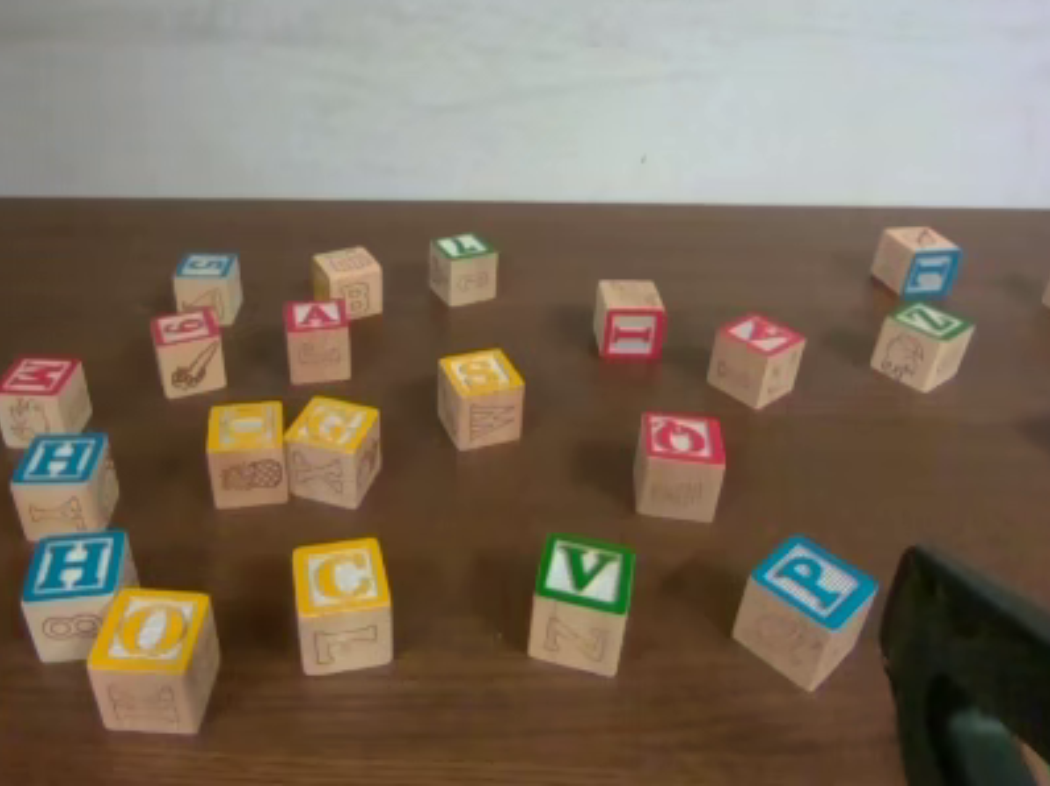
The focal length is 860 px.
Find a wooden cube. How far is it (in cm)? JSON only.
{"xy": [811, 592], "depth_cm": 27.7}
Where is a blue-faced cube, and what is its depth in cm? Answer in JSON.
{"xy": [83, 563], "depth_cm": 28.6}
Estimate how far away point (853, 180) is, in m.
0.615
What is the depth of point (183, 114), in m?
0.604
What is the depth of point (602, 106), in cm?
59.2
